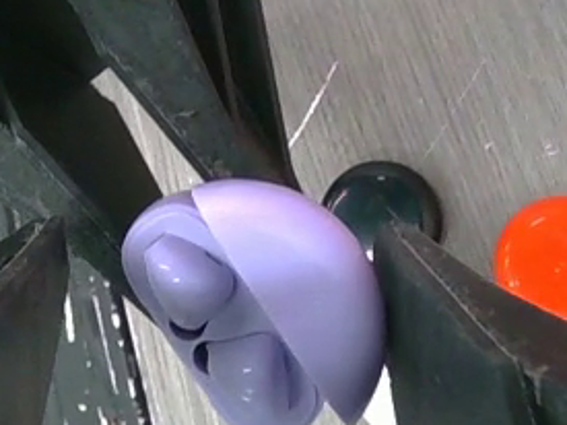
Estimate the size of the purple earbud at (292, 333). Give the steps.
Real size ≈ 4.5 cm
Edge pixels: (192, 190), (354, 421)
Apparent size = √((354 - 192)² + (421 - 190)²) = 282 px
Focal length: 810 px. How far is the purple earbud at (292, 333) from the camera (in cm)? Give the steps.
Distance = focal length · real size / apparent size = 810 · 4.5 / 282 = 12.9 cm
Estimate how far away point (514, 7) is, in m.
0.33
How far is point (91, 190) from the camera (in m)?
0.16
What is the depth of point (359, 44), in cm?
34.9
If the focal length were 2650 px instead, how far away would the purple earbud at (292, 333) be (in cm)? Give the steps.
Distance = focal length · real size / apparent size = 2650 · 4.5 / 282 = 42.3 cm
